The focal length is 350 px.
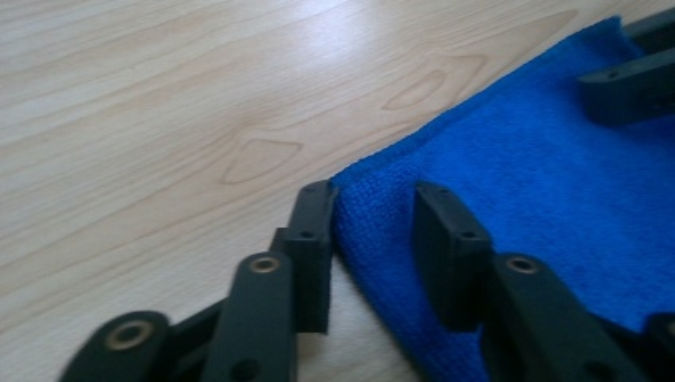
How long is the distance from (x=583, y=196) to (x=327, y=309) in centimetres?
8.6

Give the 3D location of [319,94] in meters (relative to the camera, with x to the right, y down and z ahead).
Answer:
(-0.008, -0.039, 0.141)

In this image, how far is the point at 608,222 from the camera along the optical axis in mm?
100

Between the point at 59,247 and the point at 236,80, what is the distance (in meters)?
0.085

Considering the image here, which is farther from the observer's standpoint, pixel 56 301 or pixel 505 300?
pixel 56 301

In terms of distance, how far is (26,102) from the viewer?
12.9 cm

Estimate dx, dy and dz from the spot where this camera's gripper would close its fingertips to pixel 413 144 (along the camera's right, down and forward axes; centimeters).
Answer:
(1.5, -2.3, 0.2)

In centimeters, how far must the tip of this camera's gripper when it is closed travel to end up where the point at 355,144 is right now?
3.1

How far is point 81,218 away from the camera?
109 millimetres

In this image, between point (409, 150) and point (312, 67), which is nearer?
point (409, 150)

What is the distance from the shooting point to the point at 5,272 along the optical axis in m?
0.100

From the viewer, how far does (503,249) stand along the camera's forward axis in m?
0.095

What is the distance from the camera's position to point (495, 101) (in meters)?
0.137

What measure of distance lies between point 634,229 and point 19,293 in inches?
6.97

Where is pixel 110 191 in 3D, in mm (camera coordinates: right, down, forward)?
(-76, 0, 114)

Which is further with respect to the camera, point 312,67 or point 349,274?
point 312,67

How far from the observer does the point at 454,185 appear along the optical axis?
0.105 meters

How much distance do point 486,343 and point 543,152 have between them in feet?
0.247

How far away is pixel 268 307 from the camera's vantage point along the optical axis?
57mm

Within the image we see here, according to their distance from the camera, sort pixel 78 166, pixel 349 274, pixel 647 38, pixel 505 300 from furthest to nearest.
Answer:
1. pixel 647 38
2. pixel 78 166
3. pixel 349 274
4. pixel 505 300

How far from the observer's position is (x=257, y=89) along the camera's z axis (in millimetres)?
140

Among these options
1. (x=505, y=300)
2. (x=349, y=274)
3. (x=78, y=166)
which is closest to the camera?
(x=505, y=300)

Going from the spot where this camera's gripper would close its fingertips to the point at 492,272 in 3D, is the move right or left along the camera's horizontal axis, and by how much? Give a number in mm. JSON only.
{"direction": "right", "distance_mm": 21}

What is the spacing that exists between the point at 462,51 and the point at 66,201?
0.169 metres

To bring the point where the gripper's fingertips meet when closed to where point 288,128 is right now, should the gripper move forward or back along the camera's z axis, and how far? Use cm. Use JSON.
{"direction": "forward", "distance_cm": 1.8}

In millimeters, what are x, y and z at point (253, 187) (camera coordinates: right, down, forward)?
(-29, -1, 119)
